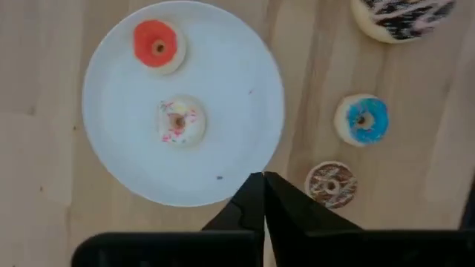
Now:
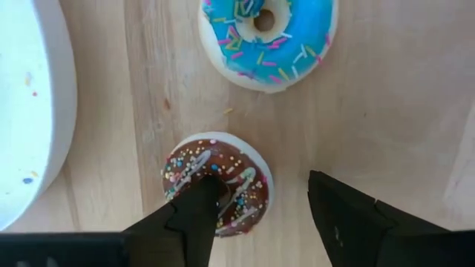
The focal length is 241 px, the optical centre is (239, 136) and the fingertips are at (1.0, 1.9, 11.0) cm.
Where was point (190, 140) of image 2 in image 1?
[327, 163]
